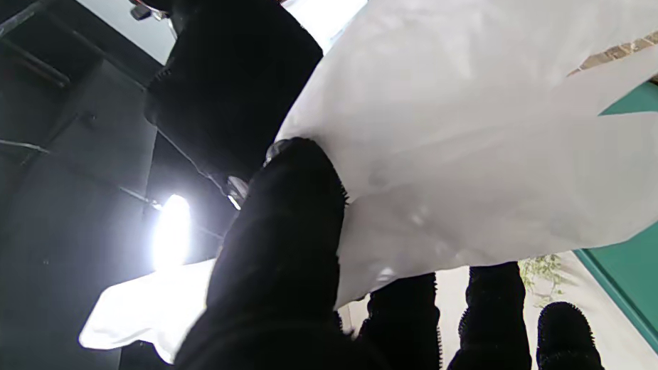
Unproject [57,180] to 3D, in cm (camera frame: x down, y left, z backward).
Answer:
(-3.2, 189.3, -295.5)

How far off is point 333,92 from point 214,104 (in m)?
0.11

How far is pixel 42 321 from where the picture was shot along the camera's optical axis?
236.4 centimetres

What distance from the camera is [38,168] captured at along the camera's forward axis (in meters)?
2.91

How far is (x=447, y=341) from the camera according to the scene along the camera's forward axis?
2.414ft

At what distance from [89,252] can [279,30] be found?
3051 mm

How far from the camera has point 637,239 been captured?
0.26 m

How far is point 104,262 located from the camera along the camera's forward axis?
2828 millimetres

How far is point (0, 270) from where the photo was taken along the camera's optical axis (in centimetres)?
238.1

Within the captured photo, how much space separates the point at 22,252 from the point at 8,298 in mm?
301

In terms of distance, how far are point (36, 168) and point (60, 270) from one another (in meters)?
0.80

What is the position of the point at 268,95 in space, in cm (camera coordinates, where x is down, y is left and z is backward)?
(-4.5, 3.0, -20.1)

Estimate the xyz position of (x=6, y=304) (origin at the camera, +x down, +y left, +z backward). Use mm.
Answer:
(646, 1734, -2297)

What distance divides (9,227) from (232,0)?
3022 mm

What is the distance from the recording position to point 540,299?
0.64m

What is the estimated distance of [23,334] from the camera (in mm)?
2264

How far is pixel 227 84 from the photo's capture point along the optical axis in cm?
19.5
